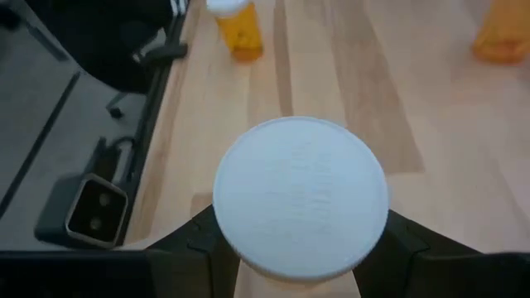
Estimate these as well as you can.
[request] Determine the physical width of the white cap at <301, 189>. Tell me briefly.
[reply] The white cap at <301, 189>: about 0.041 metres.
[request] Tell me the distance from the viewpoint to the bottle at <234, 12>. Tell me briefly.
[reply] I'd say 0.247 metres.
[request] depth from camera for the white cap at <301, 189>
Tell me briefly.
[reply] Depth: 0.063 metres.
